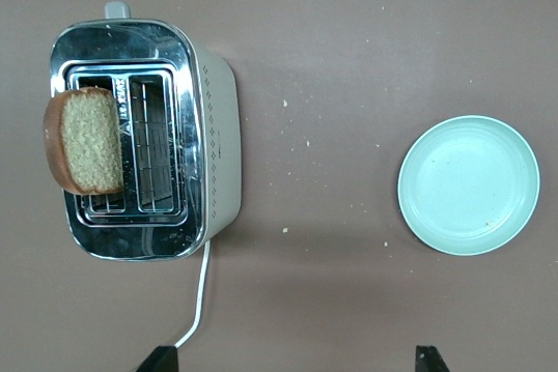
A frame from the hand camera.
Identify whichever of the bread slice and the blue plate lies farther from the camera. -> blue plate
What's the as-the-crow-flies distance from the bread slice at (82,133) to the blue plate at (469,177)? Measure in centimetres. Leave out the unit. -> 48.1
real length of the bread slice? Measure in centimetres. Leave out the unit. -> 9.9
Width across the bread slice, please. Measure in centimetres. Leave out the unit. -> 7.0
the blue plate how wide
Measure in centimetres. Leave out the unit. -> 19.7
